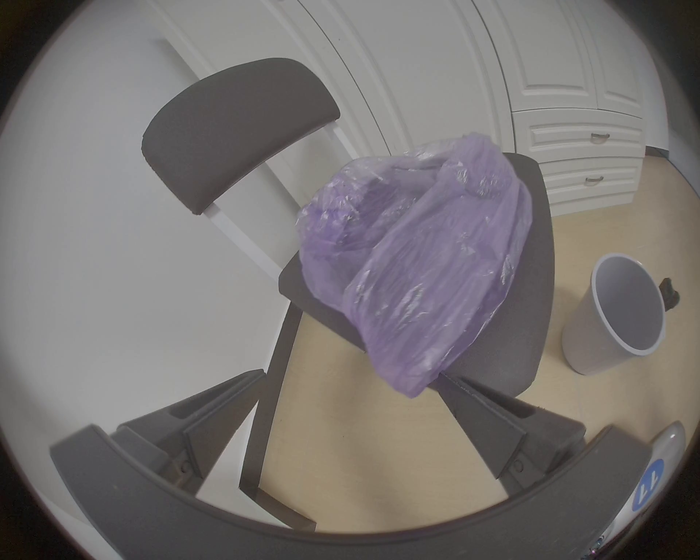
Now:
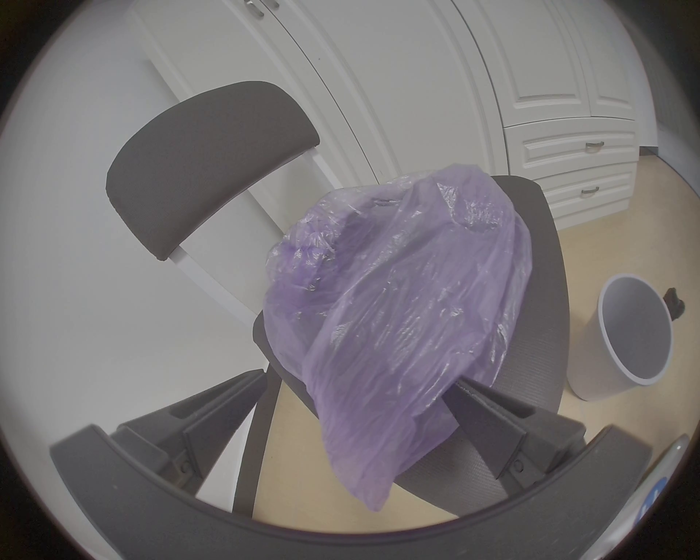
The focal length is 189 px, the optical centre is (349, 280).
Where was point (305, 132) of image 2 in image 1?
[328, 106]
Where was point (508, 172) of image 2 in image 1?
[514, 151]
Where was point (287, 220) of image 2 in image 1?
[303, 191]
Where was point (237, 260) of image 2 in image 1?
[252, 231]
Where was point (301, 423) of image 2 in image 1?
[312, 386]
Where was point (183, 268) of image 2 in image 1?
[216, 222]
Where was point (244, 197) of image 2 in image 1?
[264, 169]
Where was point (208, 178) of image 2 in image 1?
[243, 142]
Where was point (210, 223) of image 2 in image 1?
[226, 194]
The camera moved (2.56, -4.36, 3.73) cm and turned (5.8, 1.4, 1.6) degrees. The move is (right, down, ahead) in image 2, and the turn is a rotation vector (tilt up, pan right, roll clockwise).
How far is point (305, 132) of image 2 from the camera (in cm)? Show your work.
In image 1: (328, 106)
Lens distortion: too large to triangulate
Estimated depth ≈ 32.1 cm
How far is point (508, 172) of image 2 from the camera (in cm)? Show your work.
In image 1: (514, 151)
Lens distortion: too large to triangulate
Estimated depth ≈ 41.4 cm
